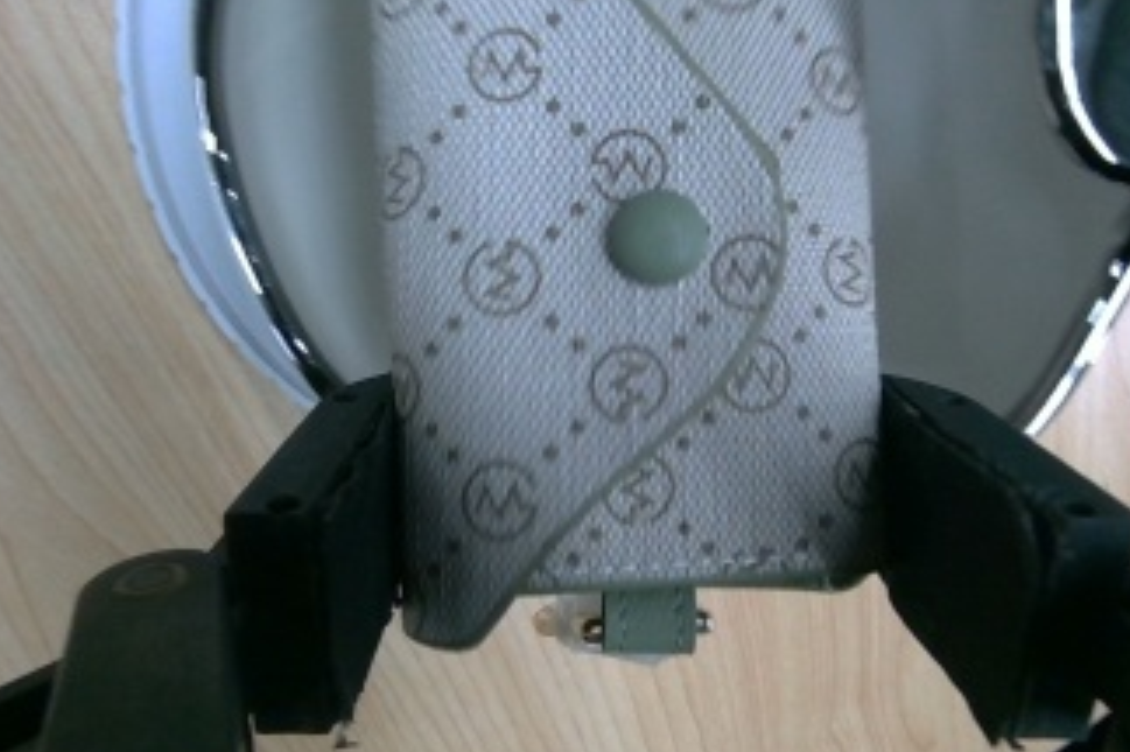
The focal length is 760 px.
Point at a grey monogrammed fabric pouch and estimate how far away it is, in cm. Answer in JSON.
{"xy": [638, 386], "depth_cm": 7.5}
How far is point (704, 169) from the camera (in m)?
0.075
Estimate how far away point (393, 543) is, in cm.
8.0
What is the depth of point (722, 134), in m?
0.075
